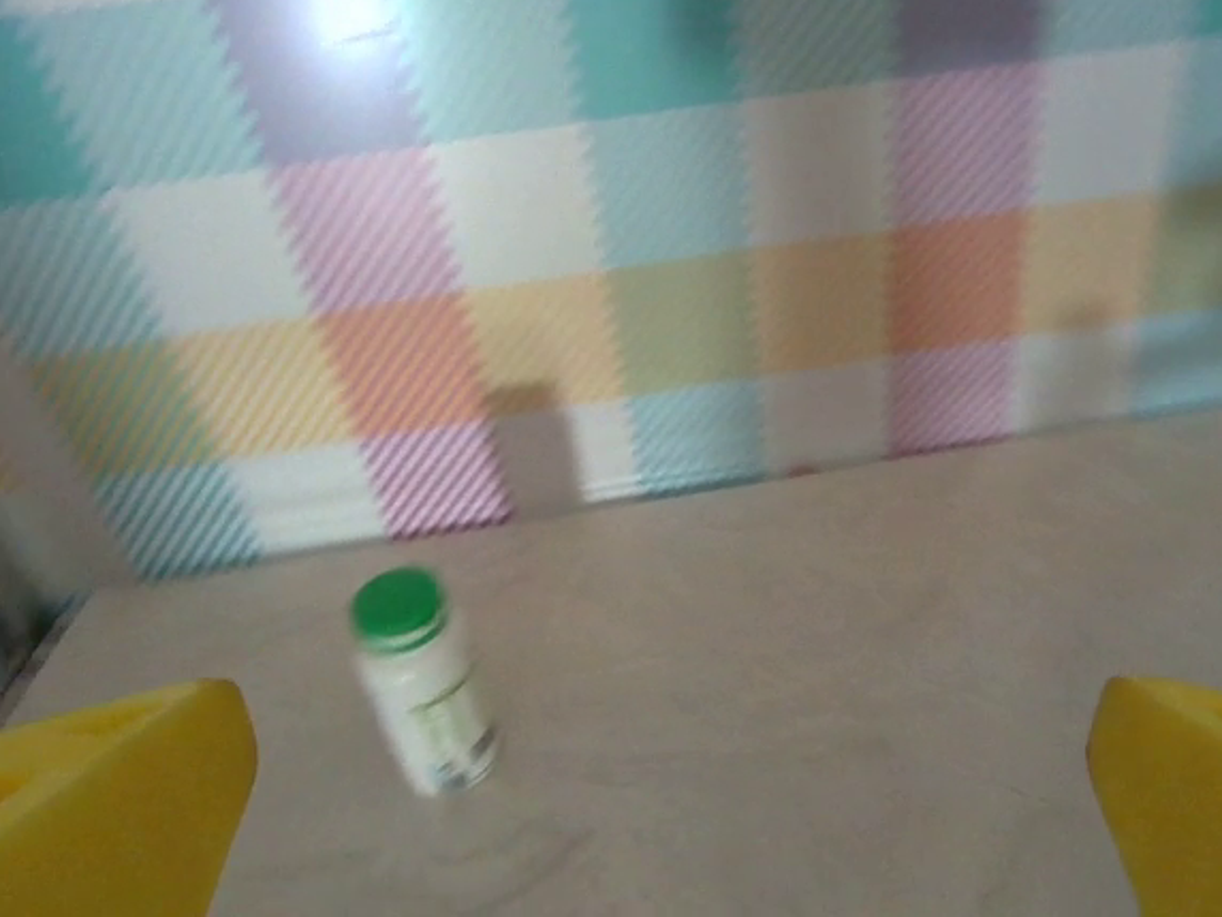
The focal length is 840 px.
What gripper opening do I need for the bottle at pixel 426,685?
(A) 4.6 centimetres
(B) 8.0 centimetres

(A)

